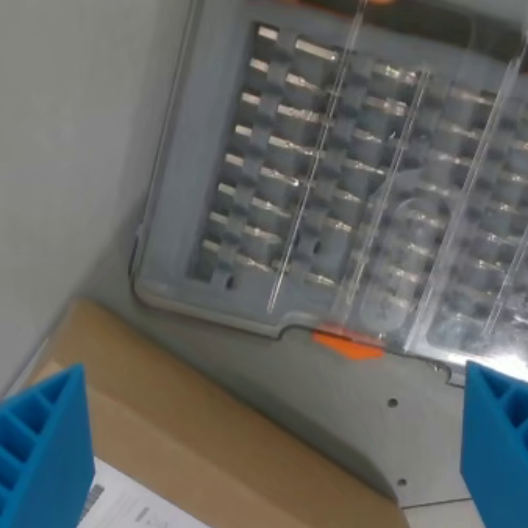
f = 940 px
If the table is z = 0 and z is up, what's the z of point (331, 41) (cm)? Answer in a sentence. Its height is 1.5 centimetres.
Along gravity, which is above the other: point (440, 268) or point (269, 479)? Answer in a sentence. Point (269, 479) is higher.
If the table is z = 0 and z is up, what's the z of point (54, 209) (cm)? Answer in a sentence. It's 0.0 centimetres up.
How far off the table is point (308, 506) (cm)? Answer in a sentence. Its height is 4.9 centimetres.
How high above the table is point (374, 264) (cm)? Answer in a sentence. Its height is 1.8 centimetres.
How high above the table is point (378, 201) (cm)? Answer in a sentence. Its height is 1.8 centimetres.
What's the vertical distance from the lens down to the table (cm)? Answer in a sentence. The camera is at 32.5 centimetres.
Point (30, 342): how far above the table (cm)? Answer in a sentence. It's 0.0 centimetres up.
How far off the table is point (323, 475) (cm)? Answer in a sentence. Its height is 2.0 centimetres.
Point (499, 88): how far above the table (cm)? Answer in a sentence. It's 1.7 centimetres up.
